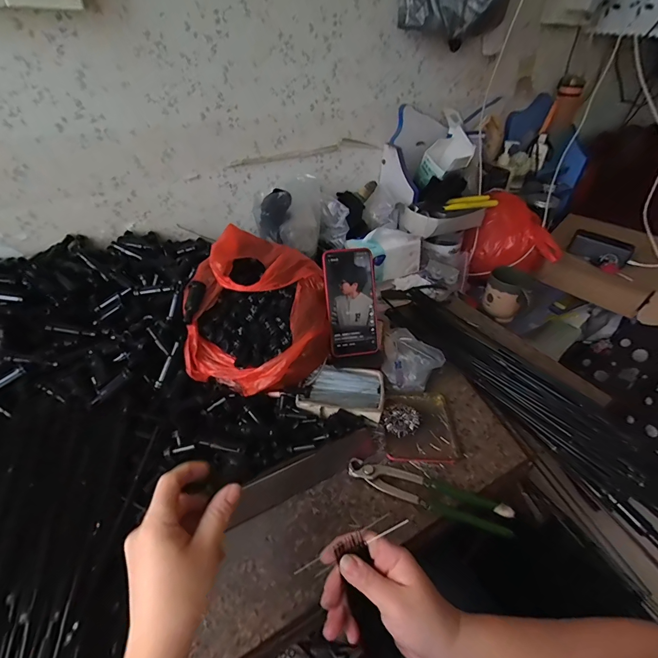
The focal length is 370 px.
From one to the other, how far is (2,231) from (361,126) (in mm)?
727

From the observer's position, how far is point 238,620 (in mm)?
364

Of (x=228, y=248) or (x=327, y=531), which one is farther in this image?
(x=228, y=248)

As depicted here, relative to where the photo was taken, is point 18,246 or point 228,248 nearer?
point 228,248

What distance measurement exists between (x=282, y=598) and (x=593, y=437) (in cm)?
45.8

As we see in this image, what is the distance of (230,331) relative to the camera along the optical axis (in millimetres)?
546

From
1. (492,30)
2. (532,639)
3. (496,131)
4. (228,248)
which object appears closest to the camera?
(532,639)

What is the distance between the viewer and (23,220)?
24.19 inches

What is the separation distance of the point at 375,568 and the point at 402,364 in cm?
33.3

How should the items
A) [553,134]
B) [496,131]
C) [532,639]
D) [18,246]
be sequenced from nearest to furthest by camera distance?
[532,639] → [18,246] → [496,131] → [553,134]

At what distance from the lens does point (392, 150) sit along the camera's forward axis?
884 millimetres

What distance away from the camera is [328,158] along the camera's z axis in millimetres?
845

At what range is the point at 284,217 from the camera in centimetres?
72.4

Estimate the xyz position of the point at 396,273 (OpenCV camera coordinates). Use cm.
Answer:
(14.9, -12.2, 81.5)

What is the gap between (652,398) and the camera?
3.672ft

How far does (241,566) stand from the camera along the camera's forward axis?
15.89 inches

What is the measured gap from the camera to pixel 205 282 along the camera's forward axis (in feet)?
1.851

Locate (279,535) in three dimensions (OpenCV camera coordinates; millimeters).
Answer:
(-57, 239, 427)

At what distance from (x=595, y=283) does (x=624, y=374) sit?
0.445 meters

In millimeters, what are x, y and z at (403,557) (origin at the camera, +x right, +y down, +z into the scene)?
(65, 198, 319)

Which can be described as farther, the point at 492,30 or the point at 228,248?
the point at 492,30

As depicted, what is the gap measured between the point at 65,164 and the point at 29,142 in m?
0.050

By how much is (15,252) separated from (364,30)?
0.772m
